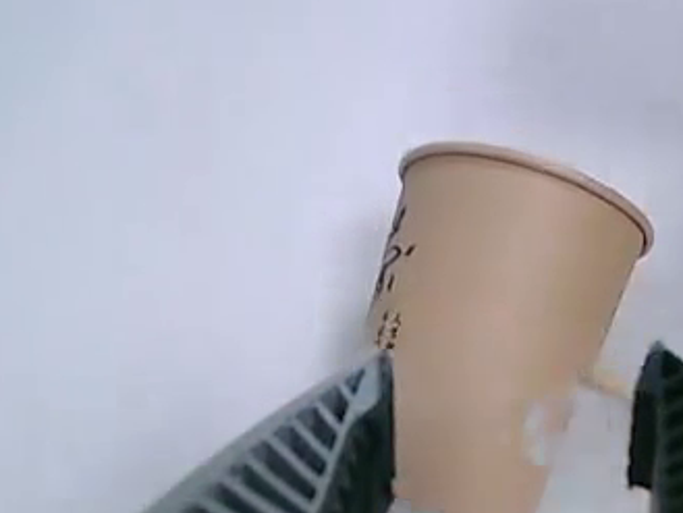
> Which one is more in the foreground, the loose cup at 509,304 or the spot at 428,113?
the loose cup at 509,304
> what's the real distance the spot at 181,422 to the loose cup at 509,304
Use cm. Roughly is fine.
roughly 14 cm
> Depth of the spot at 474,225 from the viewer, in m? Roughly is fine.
roughly 0.22 m
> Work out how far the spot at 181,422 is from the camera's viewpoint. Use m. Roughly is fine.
roughly 0.32 m
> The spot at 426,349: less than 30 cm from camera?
yes
